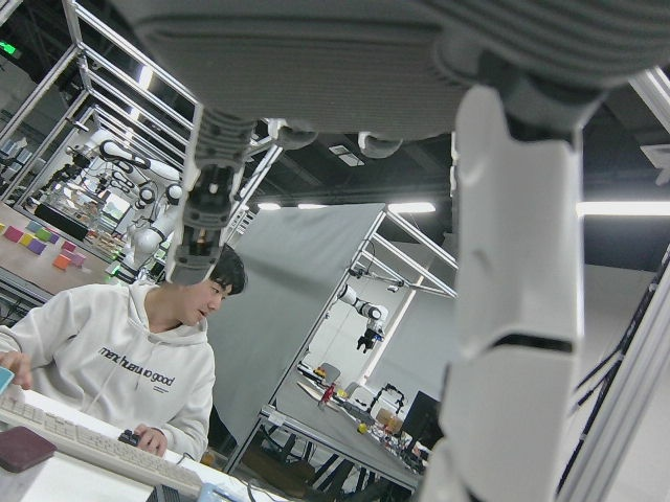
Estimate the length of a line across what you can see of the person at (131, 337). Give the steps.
True size: about 52.0 cm
Edge pixels: (28, 313), (213, 356)
Apparent size = sqrt((213 - 28)^2 + (356 - 313)^2) = 190 px
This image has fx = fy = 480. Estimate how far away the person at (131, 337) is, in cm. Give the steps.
Depth = focal length * true size / apparent size = 480 * 52.0 / 190 = 131.4 cm
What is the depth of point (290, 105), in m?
0.107
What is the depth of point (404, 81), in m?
0.097
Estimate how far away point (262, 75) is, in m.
0.097
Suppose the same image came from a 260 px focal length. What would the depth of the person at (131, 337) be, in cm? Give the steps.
Depth = focal length * true size / apparent size = 260 * 52.0 / 190 = 71.2 cm
